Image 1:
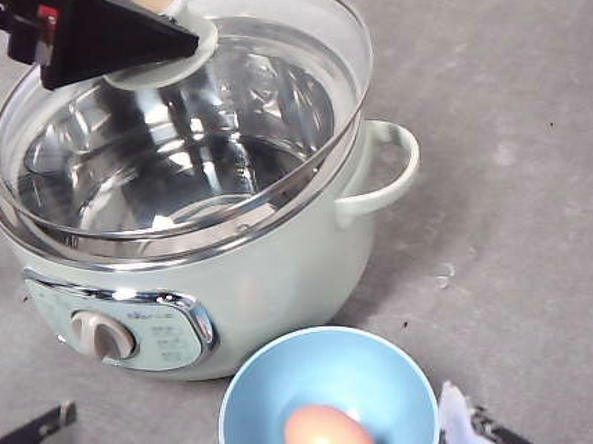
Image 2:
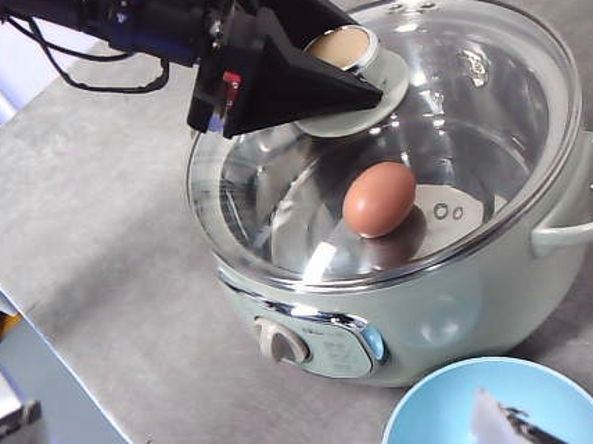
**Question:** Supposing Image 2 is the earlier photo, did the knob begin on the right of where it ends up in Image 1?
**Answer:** yes

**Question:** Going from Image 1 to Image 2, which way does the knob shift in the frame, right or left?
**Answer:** right

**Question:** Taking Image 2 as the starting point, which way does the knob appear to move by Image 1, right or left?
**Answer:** left

